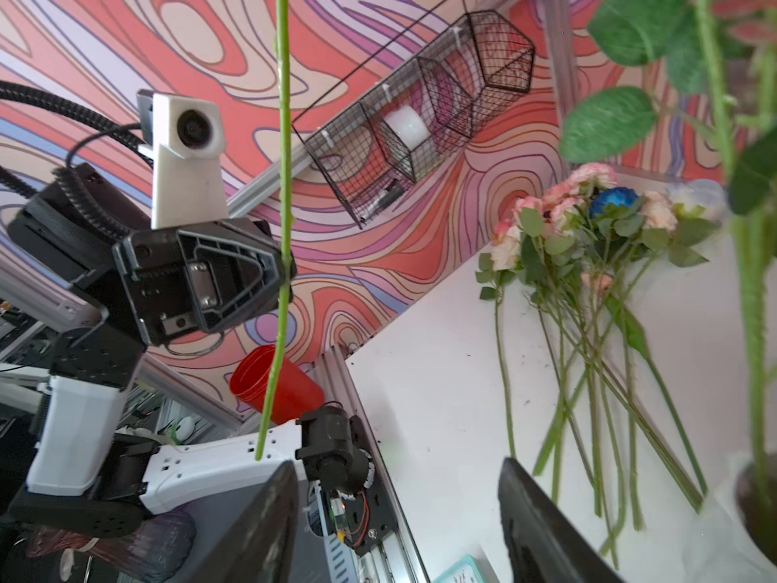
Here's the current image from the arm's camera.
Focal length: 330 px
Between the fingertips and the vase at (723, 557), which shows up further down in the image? The vase at (723, 557)
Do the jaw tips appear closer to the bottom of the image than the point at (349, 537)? No
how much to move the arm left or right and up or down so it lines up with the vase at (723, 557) Right 185 mm, down 116 mm
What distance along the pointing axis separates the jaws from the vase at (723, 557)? Approx. 35 mm
